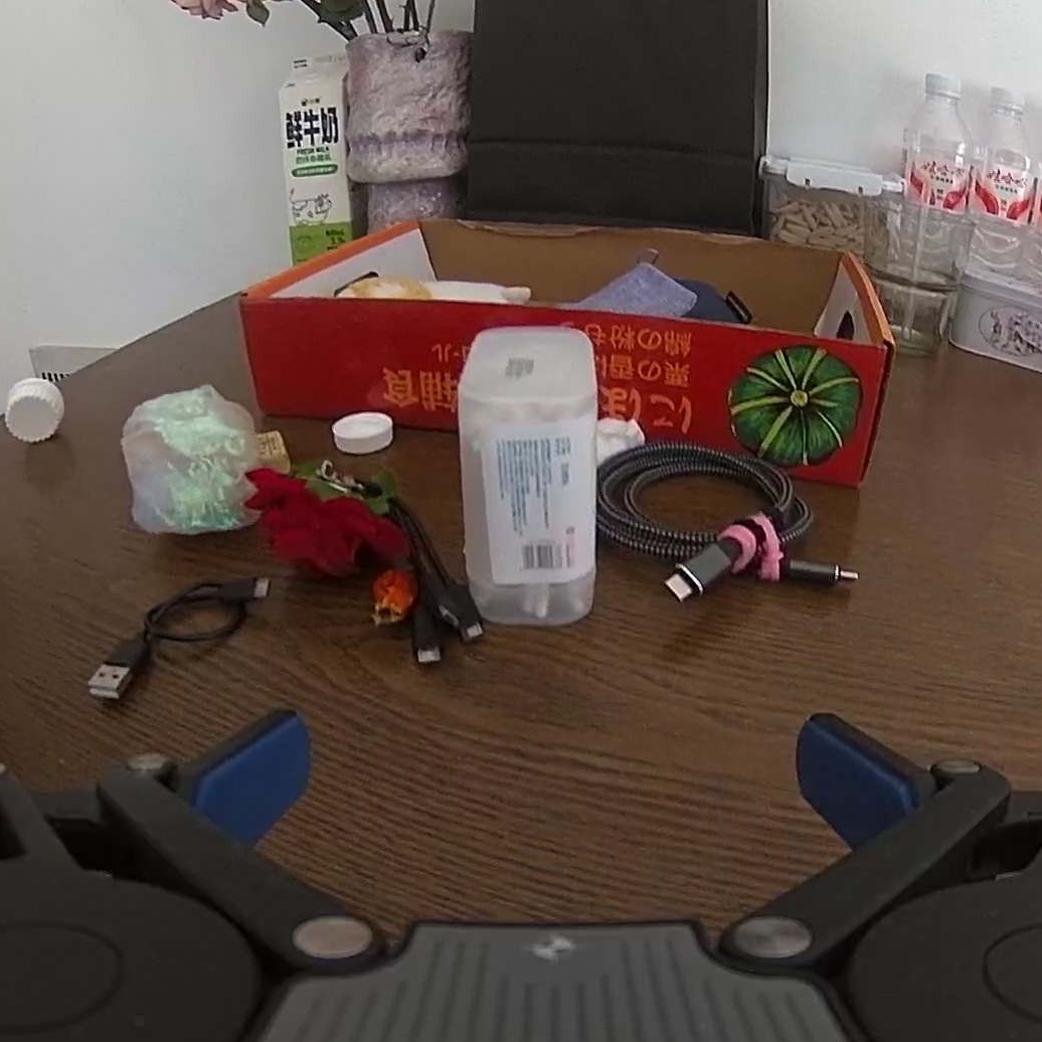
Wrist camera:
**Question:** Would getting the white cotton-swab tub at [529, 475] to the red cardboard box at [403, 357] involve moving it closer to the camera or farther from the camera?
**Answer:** farther

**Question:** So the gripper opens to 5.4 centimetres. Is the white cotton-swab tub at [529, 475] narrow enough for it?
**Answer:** yes

